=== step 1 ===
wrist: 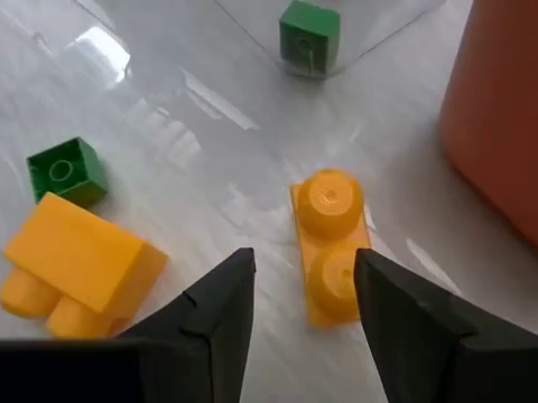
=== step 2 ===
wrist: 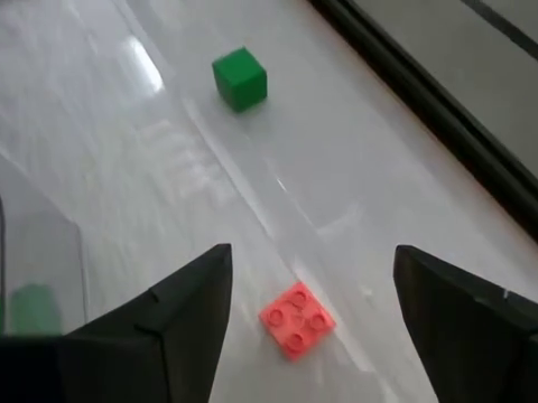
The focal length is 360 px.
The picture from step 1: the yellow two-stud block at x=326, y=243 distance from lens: 15.1 cm.
